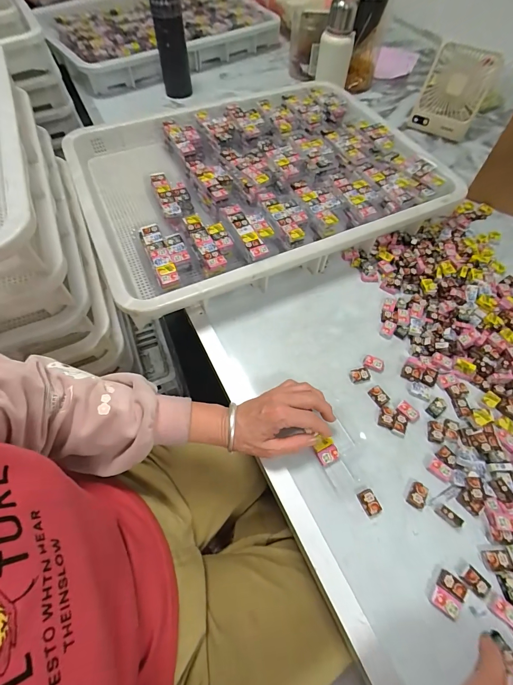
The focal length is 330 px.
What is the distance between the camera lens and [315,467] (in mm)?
393

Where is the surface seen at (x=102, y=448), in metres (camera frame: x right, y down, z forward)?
(-0.166, 0.114, 0.352)

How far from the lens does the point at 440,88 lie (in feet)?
2.45

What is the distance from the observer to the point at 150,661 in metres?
0.29

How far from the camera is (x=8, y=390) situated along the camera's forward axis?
0.27 m

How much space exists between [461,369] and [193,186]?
0.53 m

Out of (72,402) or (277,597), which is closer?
(72,402)

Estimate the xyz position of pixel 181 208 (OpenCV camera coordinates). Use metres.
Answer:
(-0.131, -0.234, 0.568)

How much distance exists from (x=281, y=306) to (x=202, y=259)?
5.64 inches

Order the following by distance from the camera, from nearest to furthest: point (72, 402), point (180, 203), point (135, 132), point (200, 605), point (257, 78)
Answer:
point (72, 402), point (200, 605), point (180, 203), point (135, 132), point (257, 78)

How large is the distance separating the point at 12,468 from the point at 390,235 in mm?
614

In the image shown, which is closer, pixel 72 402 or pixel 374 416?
pixel 72 402

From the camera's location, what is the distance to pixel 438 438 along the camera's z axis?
411 mm

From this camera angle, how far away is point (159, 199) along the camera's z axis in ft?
1.86

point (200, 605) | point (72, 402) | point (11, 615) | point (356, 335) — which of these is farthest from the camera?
point (356, 335)

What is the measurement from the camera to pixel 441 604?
12.77 inches

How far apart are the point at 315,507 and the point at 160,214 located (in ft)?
1.67

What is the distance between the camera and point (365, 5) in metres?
0.79

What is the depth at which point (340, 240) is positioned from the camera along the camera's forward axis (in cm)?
49.6

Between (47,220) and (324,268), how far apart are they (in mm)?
403

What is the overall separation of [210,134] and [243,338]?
0.45 metres

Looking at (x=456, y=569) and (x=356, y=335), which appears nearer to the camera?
(x=456, y=569)

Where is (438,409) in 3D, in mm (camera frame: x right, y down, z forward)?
(241, 89, 432)
